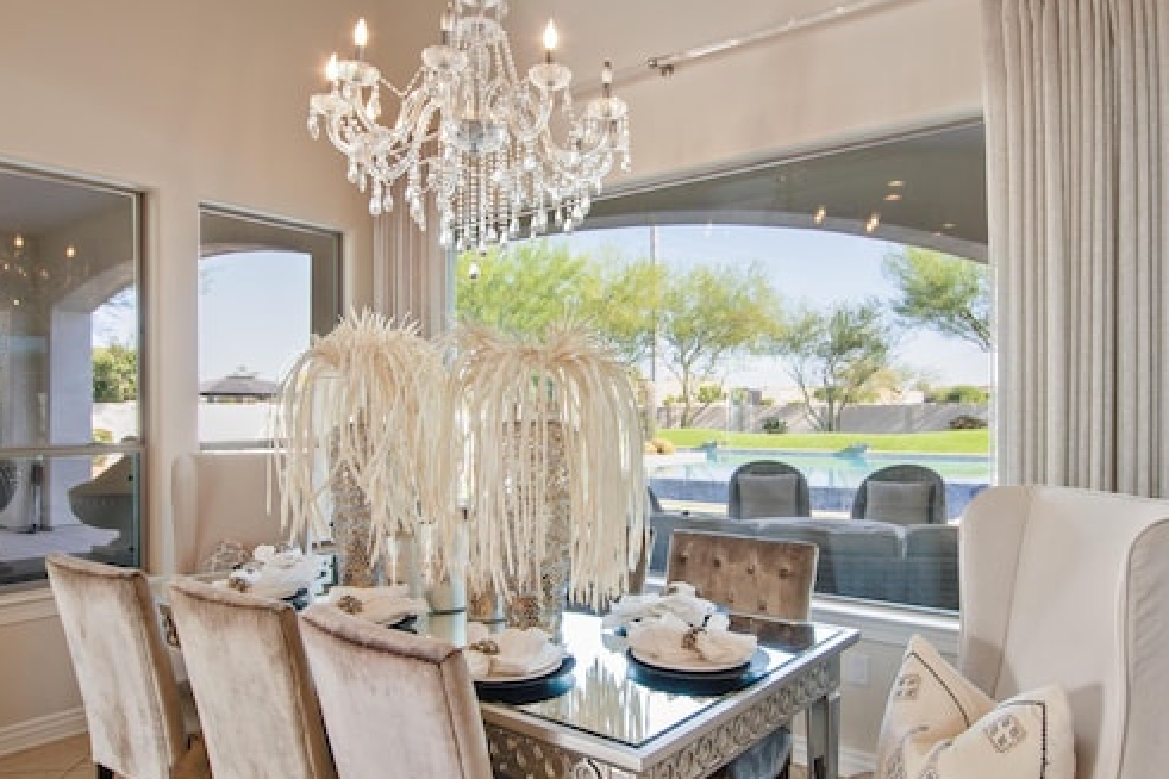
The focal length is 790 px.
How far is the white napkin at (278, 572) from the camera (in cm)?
242.2
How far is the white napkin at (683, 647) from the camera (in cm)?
182.8
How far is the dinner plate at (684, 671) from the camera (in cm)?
176.8
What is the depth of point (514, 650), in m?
1.746
